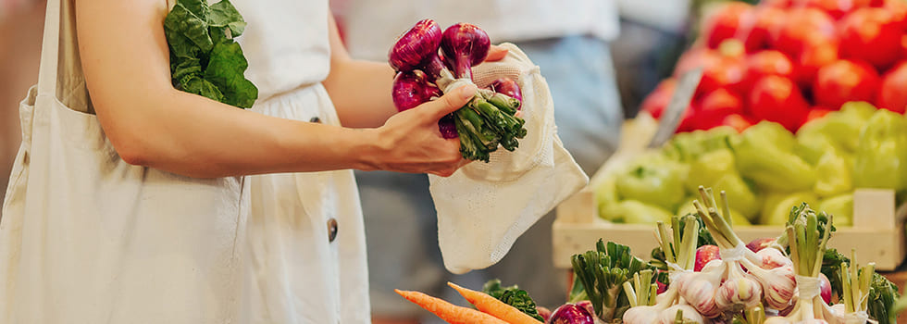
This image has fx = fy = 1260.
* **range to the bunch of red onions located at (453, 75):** 105.4 cm
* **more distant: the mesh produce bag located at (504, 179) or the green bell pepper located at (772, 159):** The green bell pepper
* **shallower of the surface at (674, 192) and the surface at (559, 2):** The surface at (674, 192)
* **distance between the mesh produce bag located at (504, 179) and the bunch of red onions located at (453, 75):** 11.3 cm
